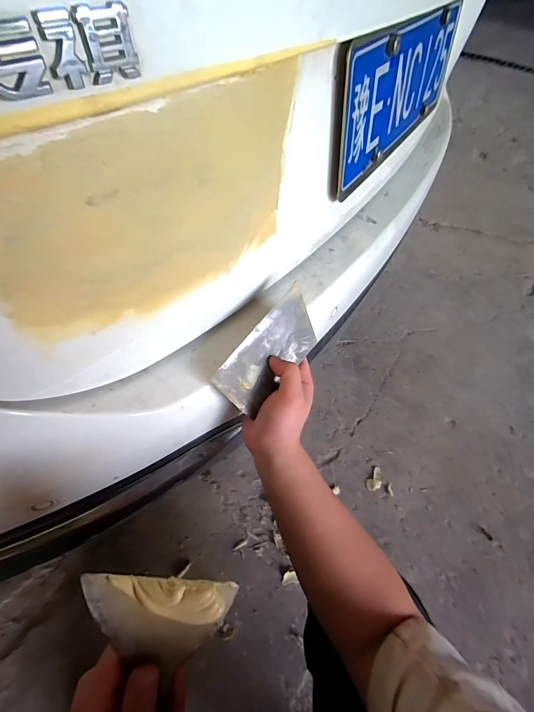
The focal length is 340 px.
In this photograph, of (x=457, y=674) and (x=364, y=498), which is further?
(x=364, y=498)

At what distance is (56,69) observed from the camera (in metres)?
0.141

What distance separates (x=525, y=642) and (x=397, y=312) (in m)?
1.208

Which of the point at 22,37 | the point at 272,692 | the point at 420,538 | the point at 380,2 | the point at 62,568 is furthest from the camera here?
the point at 420,538

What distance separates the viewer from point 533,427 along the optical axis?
48.61 inches

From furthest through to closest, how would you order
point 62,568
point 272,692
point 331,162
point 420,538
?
point 420,538, point 62,568, point 272,692, point 331,162

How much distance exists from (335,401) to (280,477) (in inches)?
32.91

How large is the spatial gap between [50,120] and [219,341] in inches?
10.13

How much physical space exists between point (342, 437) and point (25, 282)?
1.007 meters

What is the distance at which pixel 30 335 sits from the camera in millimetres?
223

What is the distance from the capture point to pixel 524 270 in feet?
5.674

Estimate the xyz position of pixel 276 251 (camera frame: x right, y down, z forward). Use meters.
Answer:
(0.011, -0.125, 0.404)

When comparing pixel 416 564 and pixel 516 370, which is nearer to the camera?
pixel 416 564

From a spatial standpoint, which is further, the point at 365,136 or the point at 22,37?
the point at 365,136

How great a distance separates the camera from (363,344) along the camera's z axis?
132.5 cm

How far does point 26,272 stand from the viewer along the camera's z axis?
192 millimetres

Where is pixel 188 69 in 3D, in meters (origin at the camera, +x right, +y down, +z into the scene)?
(-0.041, -0.149, 0.176)

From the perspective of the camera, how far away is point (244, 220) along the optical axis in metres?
0.311

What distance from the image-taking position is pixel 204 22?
16.9 centimetres

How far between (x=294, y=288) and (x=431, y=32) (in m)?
0.453

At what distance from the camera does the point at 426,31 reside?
466 millimetres

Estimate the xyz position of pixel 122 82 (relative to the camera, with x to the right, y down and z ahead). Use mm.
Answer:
(-68, -130, 160)

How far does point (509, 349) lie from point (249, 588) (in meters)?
1.259
